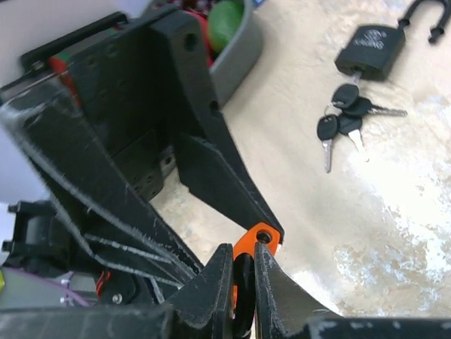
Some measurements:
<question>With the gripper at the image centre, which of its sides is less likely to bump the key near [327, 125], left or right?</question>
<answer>left</answer>
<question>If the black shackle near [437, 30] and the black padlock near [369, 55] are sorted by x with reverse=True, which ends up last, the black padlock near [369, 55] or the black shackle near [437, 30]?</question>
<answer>the black padlock</answer>
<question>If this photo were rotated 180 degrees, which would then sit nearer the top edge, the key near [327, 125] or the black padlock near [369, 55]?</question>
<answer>the key</answer>
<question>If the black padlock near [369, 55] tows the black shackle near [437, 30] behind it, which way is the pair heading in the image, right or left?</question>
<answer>left</answer>
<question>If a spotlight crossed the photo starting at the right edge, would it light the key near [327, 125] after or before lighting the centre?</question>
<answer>before</answer>
